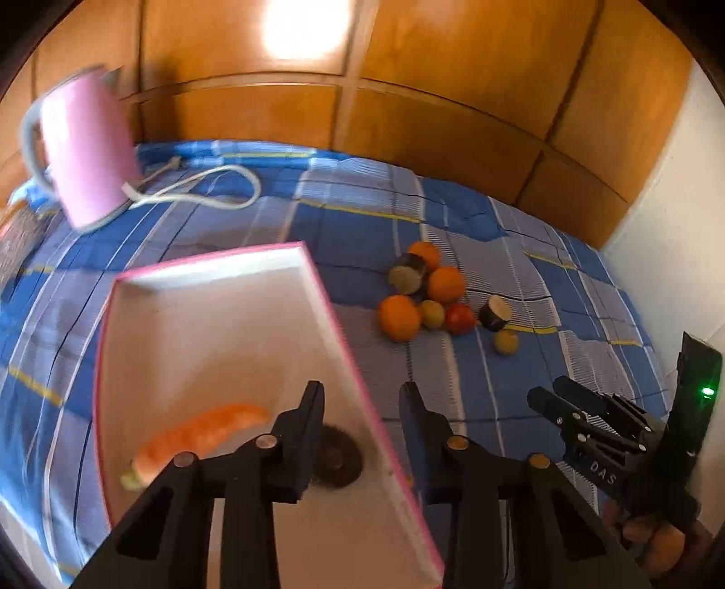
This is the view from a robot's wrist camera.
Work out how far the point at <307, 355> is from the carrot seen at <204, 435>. 10.1 centimeters.
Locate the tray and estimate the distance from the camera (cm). <217, 326>, 21.0 centimeters
